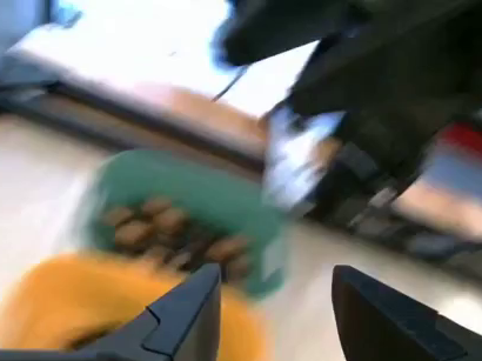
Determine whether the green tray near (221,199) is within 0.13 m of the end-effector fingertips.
No
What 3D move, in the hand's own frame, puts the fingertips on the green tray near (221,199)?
0.019 m left, 0.042 m down and 0.212 m forward
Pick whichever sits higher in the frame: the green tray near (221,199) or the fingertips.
The green tray near (221,199)
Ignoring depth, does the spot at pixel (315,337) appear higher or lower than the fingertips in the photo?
Lower
